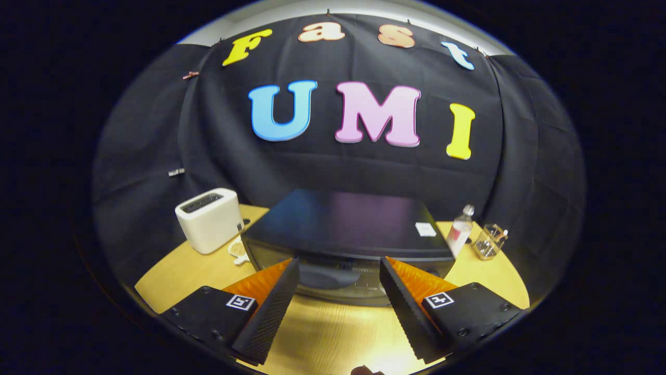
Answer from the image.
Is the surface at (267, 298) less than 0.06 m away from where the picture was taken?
no
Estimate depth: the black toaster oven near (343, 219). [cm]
29.0
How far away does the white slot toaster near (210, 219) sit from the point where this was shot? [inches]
15.0
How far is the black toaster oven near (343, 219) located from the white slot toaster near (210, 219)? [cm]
38.4
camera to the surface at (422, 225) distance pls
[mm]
266
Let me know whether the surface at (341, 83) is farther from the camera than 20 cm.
yes
